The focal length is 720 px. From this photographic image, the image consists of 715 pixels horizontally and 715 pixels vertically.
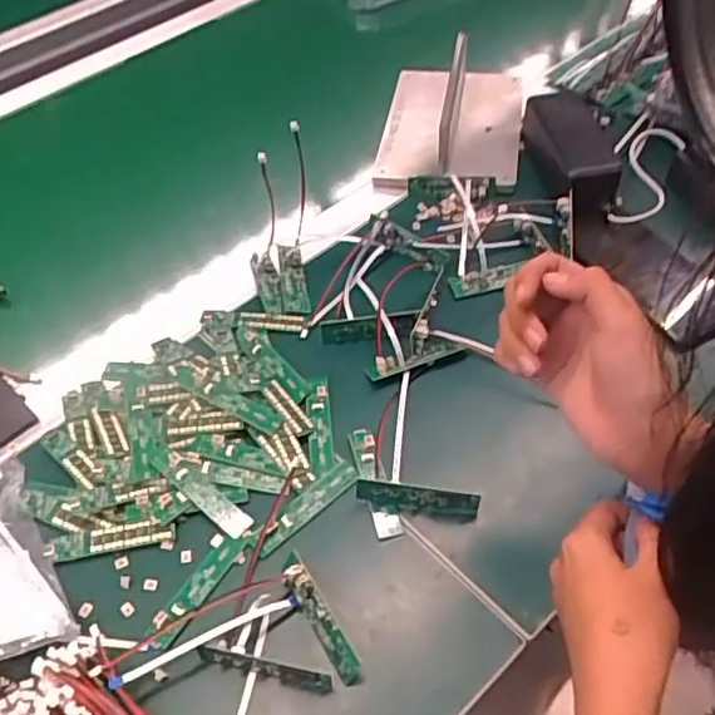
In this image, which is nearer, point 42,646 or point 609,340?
point 609,340

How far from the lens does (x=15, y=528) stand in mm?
488

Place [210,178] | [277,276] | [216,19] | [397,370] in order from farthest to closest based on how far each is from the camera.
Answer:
1. [210,178]
2. [216,19]
3. [277,276]
4. [397,370]

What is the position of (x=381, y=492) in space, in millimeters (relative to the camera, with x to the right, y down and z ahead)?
(16, 91, 483)

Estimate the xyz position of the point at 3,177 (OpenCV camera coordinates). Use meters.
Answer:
(-0.475, -0.241, 0.962)

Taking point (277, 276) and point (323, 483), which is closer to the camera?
point (323, 483)

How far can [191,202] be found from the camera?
54.70 inches

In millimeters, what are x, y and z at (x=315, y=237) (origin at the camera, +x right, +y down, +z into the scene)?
(-36, -104, 621)

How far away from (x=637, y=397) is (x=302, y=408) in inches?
10.35

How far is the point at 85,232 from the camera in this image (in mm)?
1251

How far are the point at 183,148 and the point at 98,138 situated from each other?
20.2 centimetres

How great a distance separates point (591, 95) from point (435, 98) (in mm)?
168

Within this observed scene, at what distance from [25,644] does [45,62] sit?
79.7 centimetres

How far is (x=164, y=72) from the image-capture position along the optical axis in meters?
0.975

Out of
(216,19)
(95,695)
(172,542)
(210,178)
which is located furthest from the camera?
(210,178)

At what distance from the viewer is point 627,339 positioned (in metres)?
0.341

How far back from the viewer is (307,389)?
1.802ft

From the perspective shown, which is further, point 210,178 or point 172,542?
point 210,178

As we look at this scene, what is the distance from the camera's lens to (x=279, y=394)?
0.542m

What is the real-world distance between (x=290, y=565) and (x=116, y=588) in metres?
0.116

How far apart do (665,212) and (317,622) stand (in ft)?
1.507

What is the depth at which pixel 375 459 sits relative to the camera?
1.672 feet

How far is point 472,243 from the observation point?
0.631 meters
